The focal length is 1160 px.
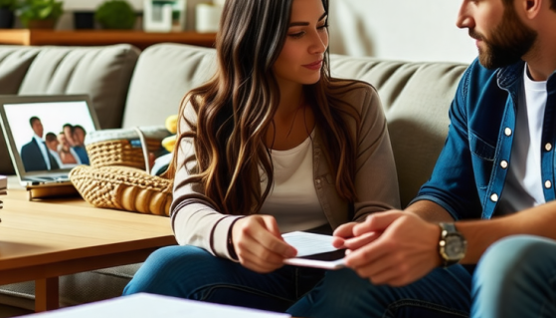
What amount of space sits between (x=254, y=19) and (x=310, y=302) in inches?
23.9

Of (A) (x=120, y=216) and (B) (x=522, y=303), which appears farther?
(A) (x=120, y=216)

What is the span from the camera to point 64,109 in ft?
9.92

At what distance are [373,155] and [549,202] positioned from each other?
573mm

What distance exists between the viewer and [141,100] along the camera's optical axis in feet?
10.2

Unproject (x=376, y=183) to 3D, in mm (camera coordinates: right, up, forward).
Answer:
(186, -47, 2190)

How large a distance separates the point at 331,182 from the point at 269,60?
0.26m

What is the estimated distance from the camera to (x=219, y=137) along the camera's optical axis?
2207 mm

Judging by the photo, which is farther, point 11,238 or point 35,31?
point 35,31

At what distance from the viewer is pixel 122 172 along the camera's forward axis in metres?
2.56

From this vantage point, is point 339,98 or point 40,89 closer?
point 339,98

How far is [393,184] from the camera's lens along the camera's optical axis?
221 cm

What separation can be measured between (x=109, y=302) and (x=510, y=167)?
0.84 metres

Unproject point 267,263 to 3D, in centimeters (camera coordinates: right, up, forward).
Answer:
(-2, -16, 179)

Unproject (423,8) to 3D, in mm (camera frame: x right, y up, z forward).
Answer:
(586, 607, 4689)

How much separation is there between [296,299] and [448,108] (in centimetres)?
59

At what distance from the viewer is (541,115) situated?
76.7 inches

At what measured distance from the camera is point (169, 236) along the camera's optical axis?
2255mm

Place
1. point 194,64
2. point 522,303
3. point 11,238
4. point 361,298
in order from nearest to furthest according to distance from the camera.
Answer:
point 522,303, point 361,298, point 11,238, point 194,64

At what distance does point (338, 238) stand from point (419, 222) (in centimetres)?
16

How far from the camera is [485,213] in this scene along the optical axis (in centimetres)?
202

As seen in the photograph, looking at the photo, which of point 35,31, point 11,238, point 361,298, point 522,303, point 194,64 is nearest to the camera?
point 522,303

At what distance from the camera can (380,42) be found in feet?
16.0
